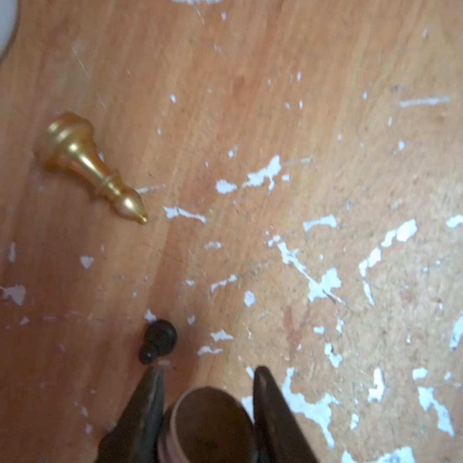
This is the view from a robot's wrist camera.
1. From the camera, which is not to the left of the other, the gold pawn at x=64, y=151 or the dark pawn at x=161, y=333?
The dark pawn.
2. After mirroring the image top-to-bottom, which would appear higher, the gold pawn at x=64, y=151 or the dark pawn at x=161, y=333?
The dark pawn.
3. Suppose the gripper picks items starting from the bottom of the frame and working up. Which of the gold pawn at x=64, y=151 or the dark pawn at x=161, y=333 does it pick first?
The dark pawn.
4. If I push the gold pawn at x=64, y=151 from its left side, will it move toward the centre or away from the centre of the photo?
Toward the centre.
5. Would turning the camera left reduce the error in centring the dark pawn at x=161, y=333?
Yes.
